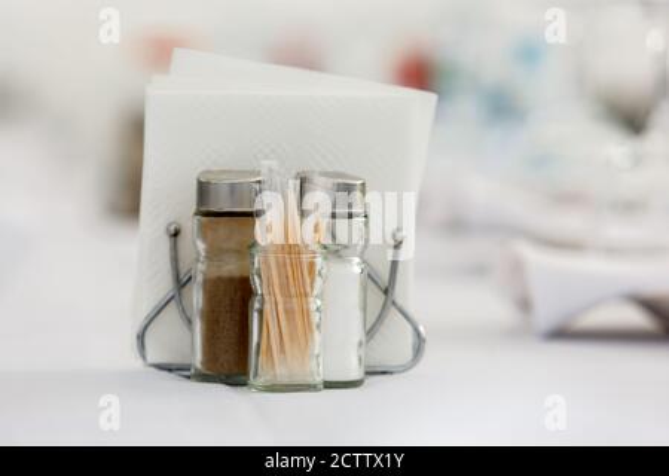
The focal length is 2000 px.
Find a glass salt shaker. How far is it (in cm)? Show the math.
Pixel: (342, 274)
Opposite edges: (335, 171), (347, 386)
Size in the image = √((347 − 335)² + (386 − 171)²) = 215 px
Real size ≈ 8.4 cm
Distance from the camera = focal length × real size ÷ size in the image = 2000 × 8.4 ÷ 215 = 78.1 cm
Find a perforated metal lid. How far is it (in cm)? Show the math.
Pixel: (228, 189)
Opposite edges: (196, 194), (259, 185)
Size in the image = √((259 − 196)² + (194 − 185)²) = 64 px
Real size ≈ 2.5 cm
Distance from the camera = focal length × real size ÷ size in the image = 2000 × 2.5 ÷ 64 = 78.1 cm
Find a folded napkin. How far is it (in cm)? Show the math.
Pixel: (253, 136)
Opposite edges: (143, 192), (431, 118)
Size in the image = √((431 − 143)² + (192 − 118)²) = 297 px
Real size ≈ 12.1 cm
Distance from the camera = focal length × real size ÷ size in the image = 2000 × 12.1 ÷ 297 = 81.5 cm
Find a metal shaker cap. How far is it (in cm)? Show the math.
Pixel: (336, 189)
Opposite edges: (298, 174), (363, 201)
Size in the image = √((363 − 298)² + (201 − 174)²) = 70 px
Real size ≈ 2.7 cm
Distance from the camera = focal length × real size ÷ size in the image = 2000 × 2.7 ÷ 70 = 77.1 cm
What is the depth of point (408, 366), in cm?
81.8
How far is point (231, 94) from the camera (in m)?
0.807
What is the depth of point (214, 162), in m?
0.807
